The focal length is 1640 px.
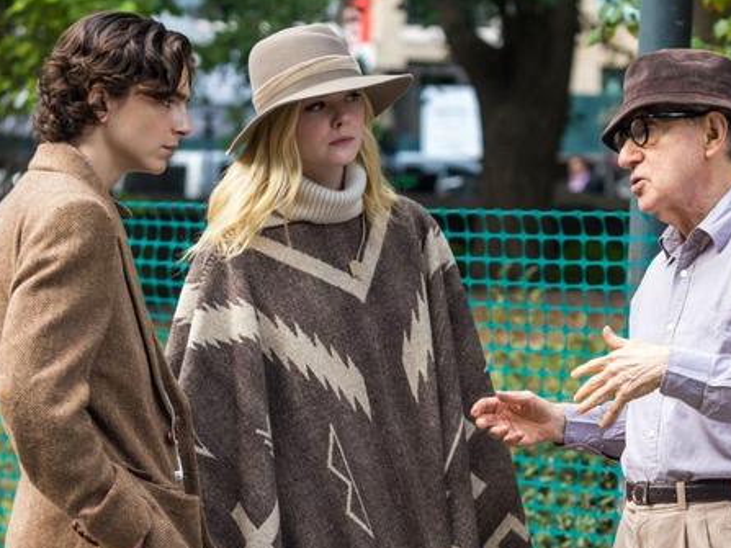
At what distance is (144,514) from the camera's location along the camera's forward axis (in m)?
2.91

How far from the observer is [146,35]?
10.1 feet

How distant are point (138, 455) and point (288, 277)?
79 centimetres

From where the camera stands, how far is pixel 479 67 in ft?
55.2

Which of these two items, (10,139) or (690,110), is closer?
(690,110)

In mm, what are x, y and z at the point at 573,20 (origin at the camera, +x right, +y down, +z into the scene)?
(2106, -2571, 16614)

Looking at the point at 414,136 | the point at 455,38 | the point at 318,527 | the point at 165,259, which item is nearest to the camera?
the point at 318,527

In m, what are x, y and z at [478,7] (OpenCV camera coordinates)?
(1.12, -2.66, 16.35)

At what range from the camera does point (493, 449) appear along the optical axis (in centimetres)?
381

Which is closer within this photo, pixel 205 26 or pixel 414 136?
pixel 205 26

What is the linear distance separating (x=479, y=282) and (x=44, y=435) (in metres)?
2.78

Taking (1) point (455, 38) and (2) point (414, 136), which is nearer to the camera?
(1) point (455, 38)

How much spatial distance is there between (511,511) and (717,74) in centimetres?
119

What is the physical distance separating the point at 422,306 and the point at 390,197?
27 centimetres

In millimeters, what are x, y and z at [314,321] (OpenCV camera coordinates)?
(-113, 106, 3671)

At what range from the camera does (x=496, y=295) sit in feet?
21.8

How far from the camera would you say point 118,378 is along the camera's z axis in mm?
2975

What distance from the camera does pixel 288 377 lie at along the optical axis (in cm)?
367

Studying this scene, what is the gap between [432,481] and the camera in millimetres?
3719

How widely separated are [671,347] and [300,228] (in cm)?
107

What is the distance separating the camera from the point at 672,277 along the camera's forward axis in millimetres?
3278

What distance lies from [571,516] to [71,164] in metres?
2.89

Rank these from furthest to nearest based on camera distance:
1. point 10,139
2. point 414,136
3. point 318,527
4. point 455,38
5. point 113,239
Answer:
point 414,136
point 455,38
point 10,139
point 318,527
point 113,239
